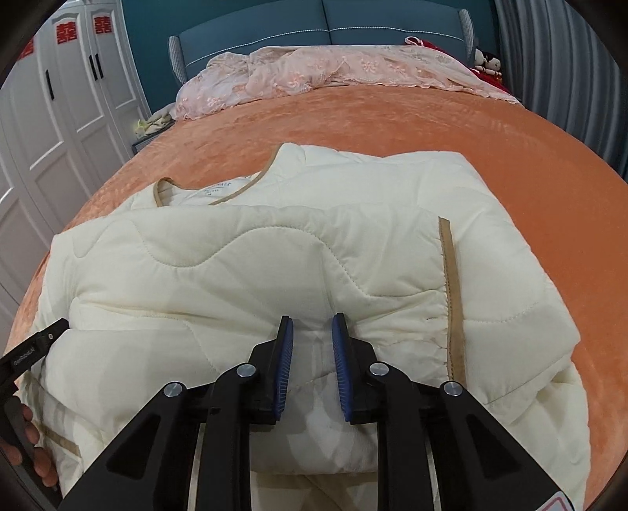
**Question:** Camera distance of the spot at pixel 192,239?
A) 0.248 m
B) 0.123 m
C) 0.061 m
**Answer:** B)

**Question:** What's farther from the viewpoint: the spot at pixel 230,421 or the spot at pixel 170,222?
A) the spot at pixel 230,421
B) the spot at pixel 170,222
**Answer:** B)

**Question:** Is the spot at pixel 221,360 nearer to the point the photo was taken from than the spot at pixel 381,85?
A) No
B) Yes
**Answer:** B)

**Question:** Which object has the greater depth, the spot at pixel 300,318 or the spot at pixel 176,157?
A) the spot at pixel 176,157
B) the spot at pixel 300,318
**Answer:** A)

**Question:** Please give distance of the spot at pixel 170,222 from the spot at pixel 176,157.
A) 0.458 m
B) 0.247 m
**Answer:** A)

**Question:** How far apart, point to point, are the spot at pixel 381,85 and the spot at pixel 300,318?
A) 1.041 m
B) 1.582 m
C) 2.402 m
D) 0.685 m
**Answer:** A)

